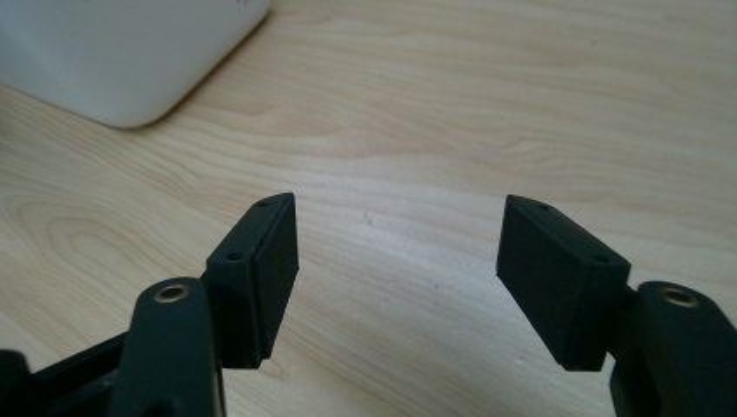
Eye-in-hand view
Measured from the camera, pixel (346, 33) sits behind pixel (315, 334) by 11.2 centimetres.
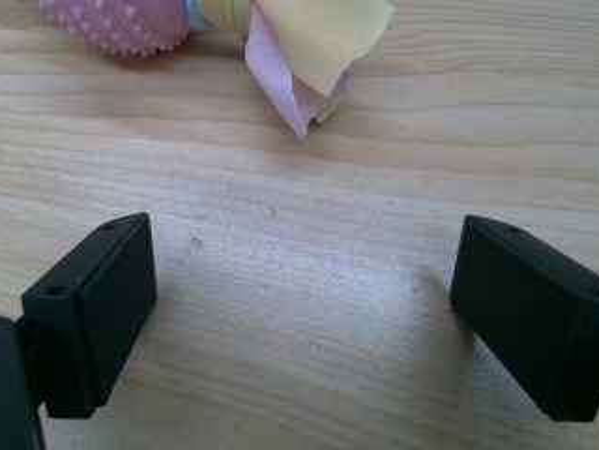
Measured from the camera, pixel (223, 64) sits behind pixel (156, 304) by 4.0 centimetres.
